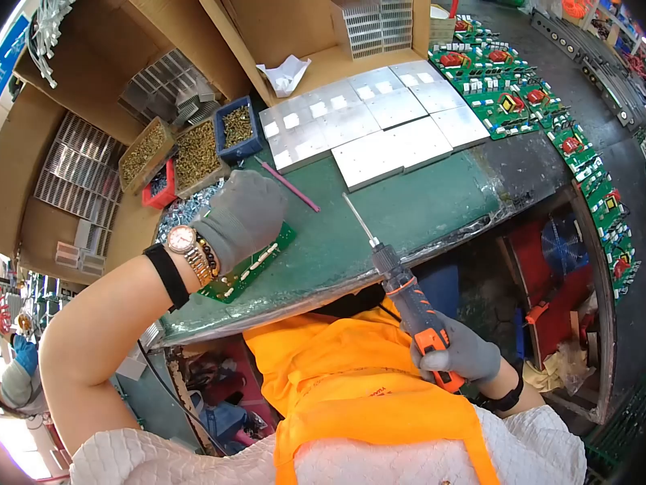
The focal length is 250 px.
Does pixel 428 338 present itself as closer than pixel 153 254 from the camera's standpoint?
No

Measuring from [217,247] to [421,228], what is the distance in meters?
0.323

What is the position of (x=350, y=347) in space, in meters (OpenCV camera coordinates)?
(0.056, 0.213, 0.471)

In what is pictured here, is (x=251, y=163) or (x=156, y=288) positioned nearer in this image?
(x=156, y=288)

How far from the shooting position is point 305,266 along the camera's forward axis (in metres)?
0.427

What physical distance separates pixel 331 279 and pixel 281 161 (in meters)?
0.238

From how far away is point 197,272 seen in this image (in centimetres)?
22.8

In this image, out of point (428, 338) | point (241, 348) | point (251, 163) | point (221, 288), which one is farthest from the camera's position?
point (241, 348)

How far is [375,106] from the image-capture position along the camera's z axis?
436mm

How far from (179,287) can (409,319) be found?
0.257 m

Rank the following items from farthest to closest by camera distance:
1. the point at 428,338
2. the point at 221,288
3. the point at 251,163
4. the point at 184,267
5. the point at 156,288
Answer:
the point at 251,163, the point at 221,288, the point at 428,338, the point at 184,267, the point at 156,288

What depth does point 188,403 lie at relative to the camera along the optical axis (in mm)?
440

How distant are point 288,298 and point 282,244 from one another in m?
0.094

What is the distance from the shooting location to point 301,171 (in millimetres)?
463

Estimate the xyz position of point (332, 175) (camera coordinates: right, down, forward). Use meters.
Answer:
(0.017, -0.125, 0.449)

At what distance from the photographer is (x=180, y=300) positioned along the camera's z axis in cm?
21.8

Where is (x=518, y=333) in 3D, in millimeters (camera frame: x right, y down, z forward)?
(933, 444, 851)

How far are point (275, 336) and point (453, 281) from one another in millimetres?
434

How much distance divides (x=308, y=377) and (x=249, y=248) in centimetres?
28.2

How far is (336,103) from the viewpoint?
0.453m

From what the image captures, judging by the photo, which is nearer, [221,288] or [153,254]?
[153,254]

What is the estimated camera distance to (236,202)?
0.256 m

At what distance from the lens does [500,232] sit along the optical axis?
1.042 metres
